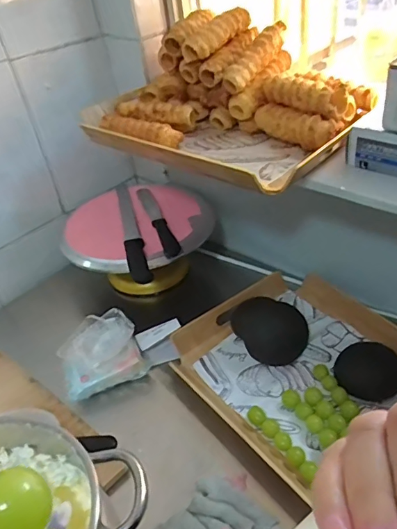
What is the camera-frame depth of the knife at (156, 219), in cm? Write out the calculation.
Edge pixels: (141, 188), (175, 256)
Actual size across the line of sight ≈ 15.1 cm
Size in pixels = sqrt((175 - 141)^2 + (256 - 188)^2) = 76 px
Focal length ≈ 460 px
Depth = focal length * actual size / size in pixels = 460 * 15.1 / 76 = 91.4 cm
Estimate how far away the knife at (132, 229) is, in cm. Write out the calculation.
Edge pixels: (117, 186), (143, 284)
Actual size across the line of sight ≈ 19.2 cm
Size in pixels = sqrt((143 - 117)^2 + (284 - 186)^2) = 101 px
Depth = focal length * actual size / size in pixels = 460 * 19.2 / 101 = 87.4 cm
